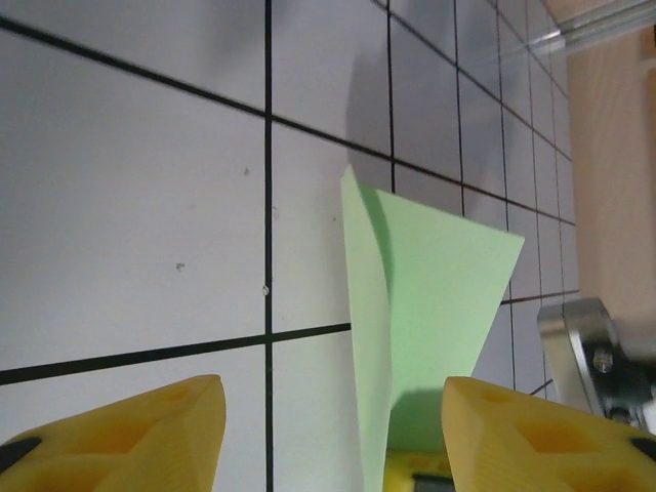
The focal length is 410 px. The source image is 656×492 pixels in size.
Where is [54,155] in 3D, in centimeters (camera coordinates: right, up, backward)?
(-8.3, 2.8, -12.3)

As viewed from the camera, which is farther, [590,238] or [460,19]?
[590,238]

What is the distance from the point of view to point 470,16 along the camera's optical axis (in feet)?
1.195

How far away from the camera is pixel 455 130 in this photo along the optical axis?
328 mm

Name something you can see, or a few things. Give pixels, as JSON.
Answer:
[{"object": "paper plane", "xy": [431, 297]}]

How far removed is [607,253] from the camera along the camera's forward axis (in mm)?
631

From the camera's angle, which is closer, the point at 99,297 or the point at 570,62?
the point at 99,297

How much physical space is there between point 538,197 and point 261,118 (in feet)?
1.360

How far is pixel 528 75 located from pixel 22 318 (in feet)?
1.791

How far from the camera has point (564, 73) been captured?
0.625 metres

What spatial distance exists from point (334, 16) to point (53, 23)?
0.479 feet

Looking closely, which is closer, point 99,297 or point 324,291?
point 99,297

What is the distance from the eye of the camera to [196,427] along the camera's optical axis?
7.6 cm

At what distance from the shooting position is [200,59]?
0.161m

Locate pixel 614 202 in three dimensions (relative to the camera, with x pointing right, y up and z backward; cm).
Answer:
(45.1, 7.2, -62.8)

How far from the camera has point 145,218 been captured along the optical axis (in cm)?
14.2

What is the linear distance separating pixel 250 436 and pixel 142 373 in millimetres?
56

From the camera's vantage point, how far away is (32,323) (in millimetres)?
116
